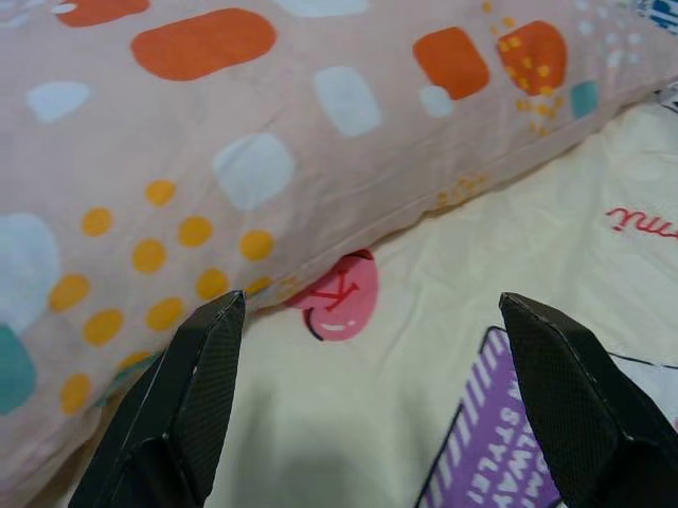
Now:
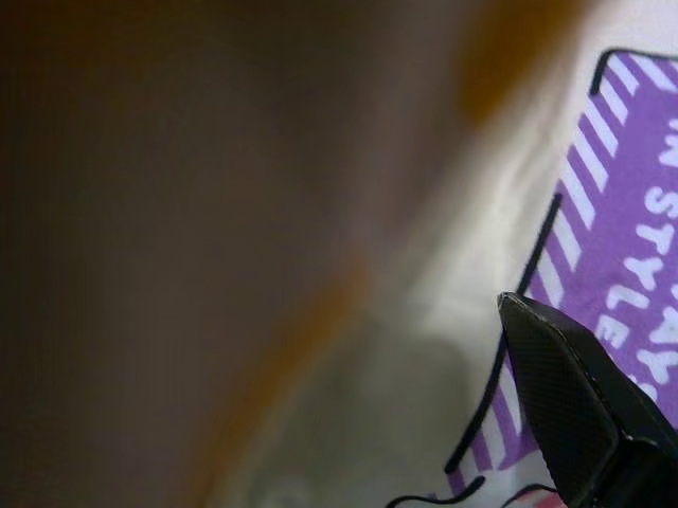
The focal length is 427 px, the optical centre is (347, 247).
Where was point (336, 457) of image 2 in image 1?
out of view
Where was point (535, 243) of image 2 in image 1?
[446, 431]
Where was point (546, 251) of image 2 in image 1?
[451, 435]
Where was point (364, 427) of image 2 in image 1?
out of view
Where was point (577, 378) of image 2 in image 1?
on the gripper
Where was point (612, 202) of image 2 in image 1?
[484, 413]
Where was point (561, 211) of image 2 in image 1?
[459, 416]
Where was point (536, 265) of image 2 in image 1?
[446, 441]
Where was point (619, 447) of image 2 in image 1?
on the gripper
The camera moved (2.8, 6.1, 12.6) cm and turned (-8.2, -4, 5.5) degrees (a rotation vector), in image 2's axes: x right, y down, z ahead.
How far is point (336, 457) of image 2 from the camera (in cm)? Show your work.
In image 1: out of view, so can't triangulate
Depth ≈ 10.9 cm
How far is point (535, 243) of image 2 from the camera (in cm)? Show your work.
In image 1: (446, 431)
Lens distortion: small
With the camera's turn undone = (446, 431) rotated by (8.2, 4, -5.5) degrees = (486, 354)
Parallax in y = 354 - 243 = 111 px
Pixels from centre = 354 - 247 = 107 px
Depth = (focal length × move down - pixels from centre × move ahead) / parallax = (427 × 6.1 - 107 × 12.6) / 111 = (2604.7 - 1348.2) / 111 = 1256.5 / 111 = 11.3 cm
